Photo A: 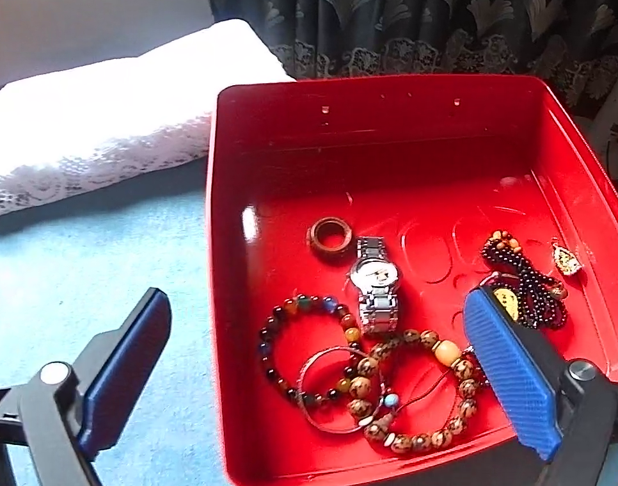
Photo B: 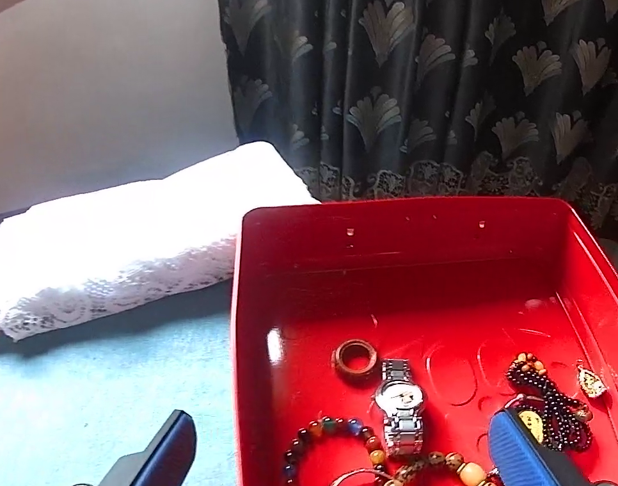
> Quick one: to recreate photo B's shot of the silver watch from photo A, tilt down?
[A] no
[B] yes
A
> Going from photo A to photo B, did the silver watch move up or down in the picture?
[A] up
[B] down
B
